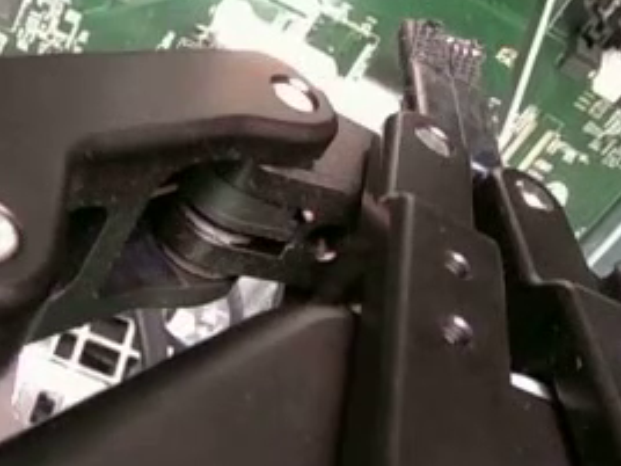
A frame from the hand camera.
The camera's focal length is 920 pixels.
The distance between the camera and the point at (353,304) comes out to 100 mm.
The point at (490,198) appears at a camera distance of 130 mm.
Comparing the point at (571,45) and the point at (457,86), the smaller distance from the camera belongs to the point at (457,86).
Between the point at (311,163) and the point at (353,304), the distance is 27 mm.
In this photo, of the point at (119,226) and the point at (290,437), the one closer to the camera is the point at (290,437).
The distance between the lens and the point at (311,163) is 120 mm.
